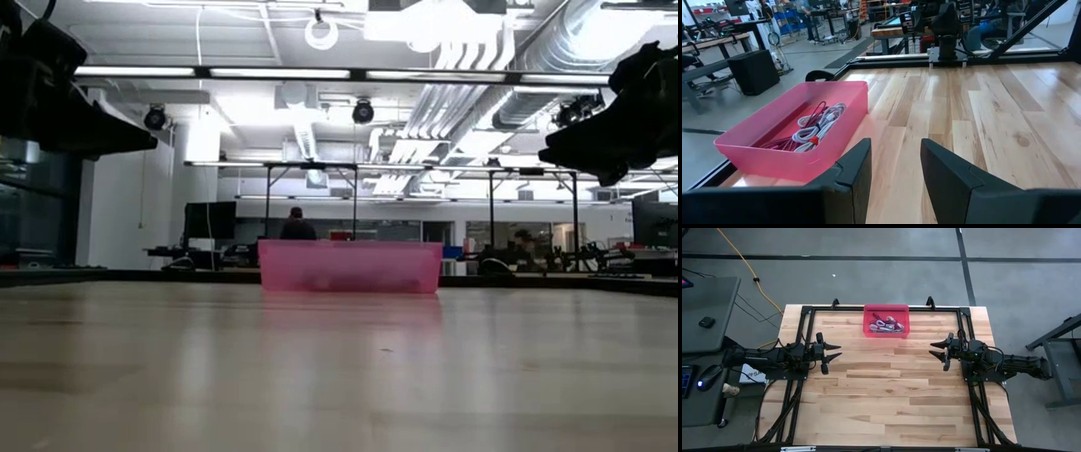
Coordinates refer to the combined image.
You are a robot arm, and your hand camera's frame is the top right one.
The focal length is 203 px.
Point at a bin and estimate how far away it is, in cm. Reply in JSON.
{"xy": [757, 149], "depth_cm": 27.8}
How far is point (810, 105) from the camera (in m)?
0.52
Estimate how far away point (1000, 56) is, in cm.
63.3
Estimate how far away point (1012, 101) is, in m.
0.43
